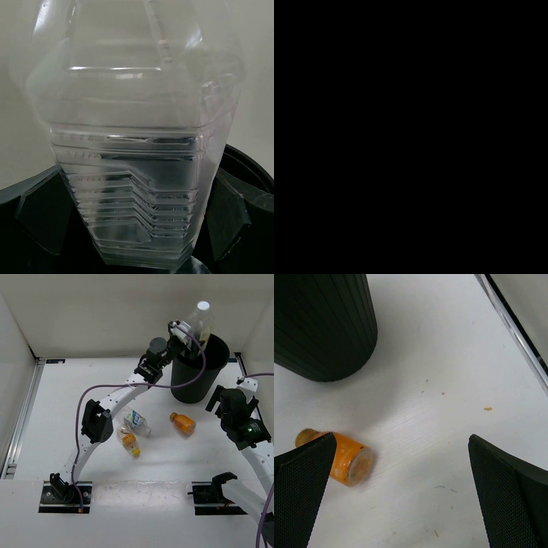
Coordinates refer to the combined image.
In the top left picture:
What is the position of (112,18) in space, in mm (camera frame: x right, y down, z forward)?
(-21, -101, 190)

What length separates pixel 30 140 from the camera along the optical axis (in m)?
0.374

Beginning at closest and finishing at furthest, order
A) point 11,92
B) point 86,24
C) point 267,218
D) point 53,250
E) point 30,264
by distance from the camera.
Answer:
1. point 267,218
2. point 30,264
3. point 53,250
4. point 86,24
5. point 11,92

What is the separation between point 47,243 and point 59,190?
0.025m

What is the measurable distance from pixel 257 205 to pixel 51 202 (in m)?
0.090

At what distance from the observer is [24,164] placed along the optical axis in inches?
14.94

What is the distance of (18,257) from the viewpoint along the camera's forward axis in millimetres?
84

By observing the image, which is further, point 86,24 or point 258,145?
point 258,145

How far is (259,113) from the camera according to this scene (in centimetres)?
46.1

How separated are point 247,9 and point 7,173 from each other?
0.488m

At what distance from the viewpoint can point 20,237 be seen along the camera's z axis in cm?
8.5

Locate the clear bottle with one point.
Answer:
(139, 131)

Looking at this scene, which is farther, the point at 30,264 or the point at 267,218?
the point at 30,264

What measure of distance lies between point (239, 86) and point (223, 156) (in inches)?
9.75

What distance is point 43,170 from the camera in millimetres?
411

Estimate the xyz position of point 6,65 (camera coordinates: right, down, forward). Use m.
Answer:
(-0.179, -0.098, 0.312)

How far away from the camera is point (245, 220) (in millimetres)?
75

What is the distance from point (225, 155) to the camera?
0.896 ft
